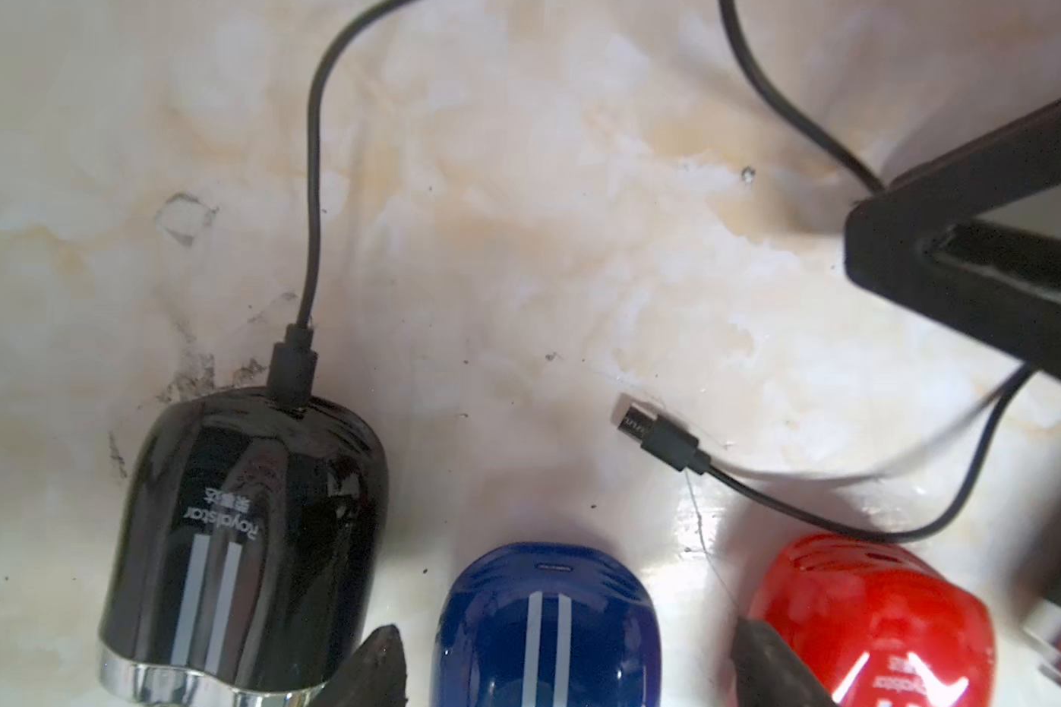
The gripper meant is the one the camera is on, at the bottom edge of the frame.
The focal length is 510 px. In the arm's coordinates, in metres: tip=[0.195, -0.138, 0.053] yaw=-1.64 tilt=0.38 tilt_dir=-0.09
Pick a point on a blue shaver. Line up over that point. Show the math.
Blue shaver: at (544, 668)
Where the gripper would land: (561, 615)
Gap right in the image ≈ -0.004 m
Gap up in the image ≈ -0.010 m
Image right, in the arm's axes = (cos(yaw), sin(yaw)) = (cos(-1.64), sin(-1.64)) = (-0.069, -0.998)
Image up, in the arm's axes = (-sin(yaw), cos(yaw)) = (0.998, -0.069)
Move = gap right × image right + gap up × image up = -0.004 × (-0.069, -0.998) + (-0.010) × (0.998, -0.069) = (-0.010, 0.005) m
New position = tip + move = (0.195, -0.138) + (-0.010, 0.005) = (0.185, -0.133) m
Distance to move = √((-0.010)² + 0.005²) = 0.011 m
Lined up already (within 0.02 m)? 0.011 < 0.02, so yes
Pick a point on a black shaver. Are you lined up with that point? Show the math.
Black shaver: at (247, 532)
Where the gripper would land: (561, 615)
Gap right in the image ≈ -0.066 m
Gap up in the image ≈ 0.018 m
Image right, in the arm's axes = (cos(yaw), sin(yaw)) = (cos(-1.64), sin(-1.64)) = (-0.069, -0.998)
Image up, in the arm's axes = (-sin(yaw), cos(yaw)) = (0.998, -0.069)
Move = gap right × image right + gap up × image up = -0.066 × (-0.069, -0.998) + 0.018 × (0.998, -0.069) = (0.023, 0.065) m
New position = tip + move = (0.195, -0.138) + (0.023, 0.065) = (0.218, -0.073) m
Distance to move = √(0.023² + 0.065²) = 0.069 m
Lined up (within 0.02 m)? 0.069 ≥ 0.02, so no
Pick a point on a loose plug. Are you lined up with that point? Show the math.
Loose plug: at (653, 437)
Where the gripper would land: (561, 615)
Gap right in the image ≈ 0.024 m
Gap up in the image ≈ 0.032 m
Image right, in the arm's axes = (cos(yaw), sin(yaw)) = (cos(-1.64), sin(-1.64)) = (-0.069, -0.998)
Image up, in the arm's axes = (-sin(yaw), cos(yaw)) = (0.998, -0.069)
Move = gap right × image right + gap up × image up = 0.024 × (-0.069, -0.998) + 0.032 × (0.998, -0.069) = (0.030, -0.026) m
New position = tip + move = (0.195, -0.138) + (0.030, -0.026) = (0.225, -0.164) m
Distance to move = √(0.030² + (-0.026)²) = 0.040 m
Lined up (within 0.02 m)? 0.040 ≥ 0.02, so no
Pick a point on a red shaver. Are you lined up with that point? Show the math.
Red shaver: at (869, 646)
Where the gripper would land: (561, 615)
Gap right in the image ≈ 0.067 m
Gap up in the image ≈ -0.007 m
Image right, in the arm's axes = (cos(yaw), sin(yaw)) = (cos(-1.64), sin(-1.64)) = (-0.069, -0.998)
Image up, in the arm's axes = (-sin(yaw), cos(yaw)) = (0.998, -0.069)
Move = gap right × image right + gap up × image up = 0.067 × (-0.069, -0.998) + (-0.007) × (0.998, -0.069) = (-0.012, -0.066) m
New position = tip + move = (0.195, -0.138) + (-0.012, -0.066) = (0.183, -0.204) m
Distance to move = √((-0.012)² + (-0.066)²) = 0.067 m
Lined up (within 0.02 m)? 0.067 ≥ 0.02, so no
